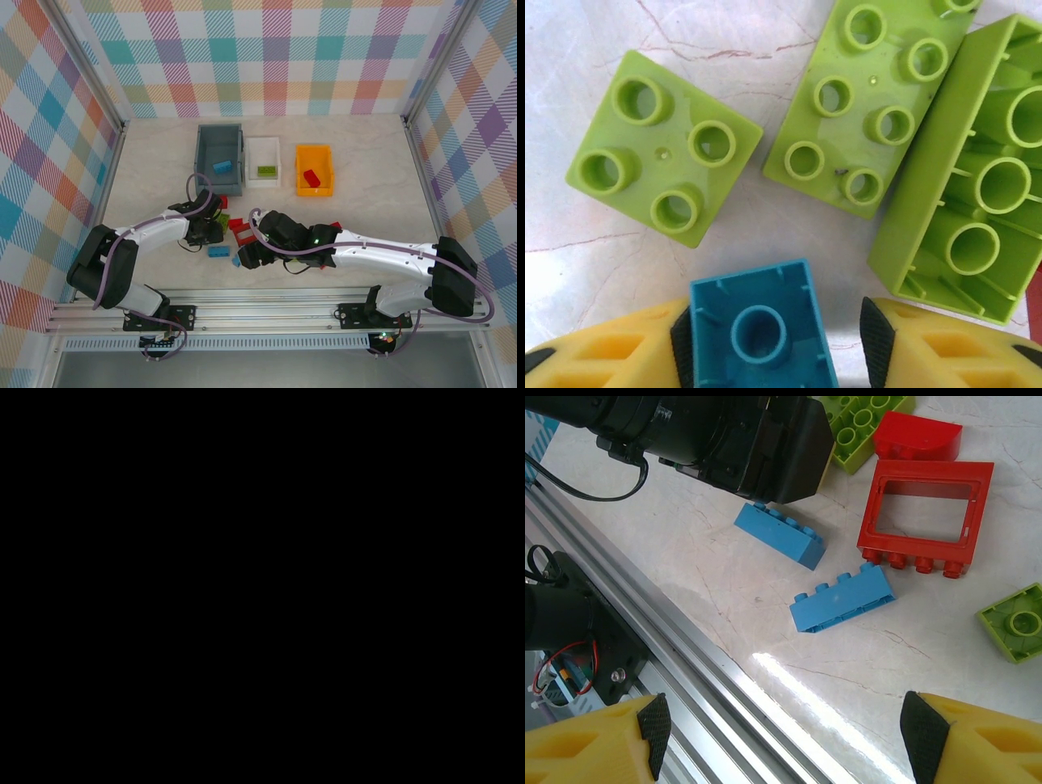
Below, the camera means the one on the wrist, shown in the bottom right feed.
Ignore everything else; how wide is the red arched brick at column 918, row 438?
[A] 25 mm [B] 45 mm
[A]
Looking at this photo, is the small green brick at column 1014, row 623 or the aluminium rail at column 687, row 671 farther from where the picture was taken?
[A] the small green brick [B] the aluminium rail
[B]
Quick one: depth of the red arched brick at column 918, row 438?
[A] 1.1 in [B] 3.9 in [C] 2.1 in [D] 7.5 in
[D]
